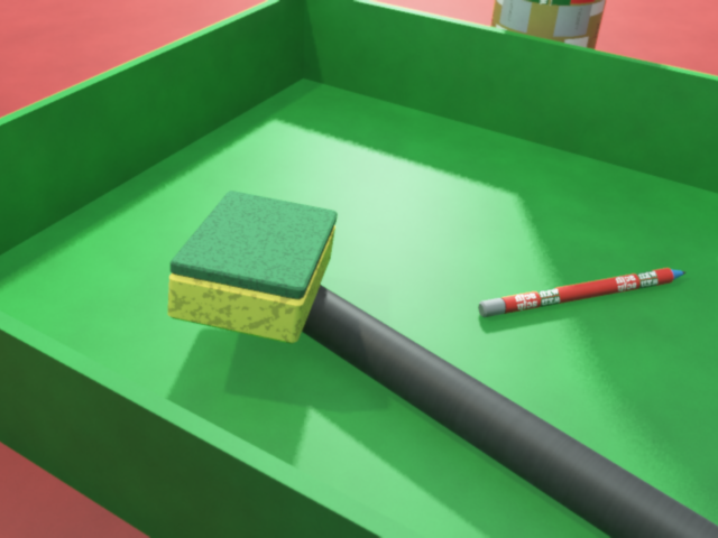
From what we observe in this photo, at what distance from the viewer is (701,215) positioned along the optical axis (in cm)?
50.4

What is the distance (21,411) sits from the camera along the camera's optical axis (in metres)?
0.30

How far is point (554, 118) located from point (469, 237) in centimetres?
14.0

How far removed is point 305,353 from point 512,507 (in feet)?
0.39

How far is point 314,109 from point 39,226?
9.25 inches

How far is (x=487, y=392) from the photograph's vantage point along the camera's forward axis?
0.33 metres

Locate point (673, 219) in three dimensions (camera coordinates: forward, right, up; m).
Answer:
(0.499, 0.192, 0.031)

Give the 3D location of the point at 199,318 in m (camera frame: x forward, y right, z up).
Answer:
(0.332, -0.067, -0.021)

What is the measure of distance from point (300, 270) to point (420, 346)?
65 mm

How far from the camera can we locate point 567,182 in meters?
0.53

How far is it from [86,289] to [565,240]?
0.27 meters

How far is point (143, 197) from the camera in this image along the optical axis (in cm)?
49.0

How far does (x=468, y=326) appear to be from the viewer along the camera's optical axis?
406 millimetres

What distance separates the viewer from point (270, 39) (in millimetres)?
592

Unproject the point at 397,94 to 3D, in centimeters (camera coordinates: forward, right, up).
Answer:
(61.3, 3.0, 13.4)

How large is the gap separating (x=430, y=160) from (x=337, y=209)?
91 mm

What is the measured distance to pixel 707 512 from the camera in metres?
0.32

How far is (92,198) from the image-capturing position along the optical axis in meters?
0.48
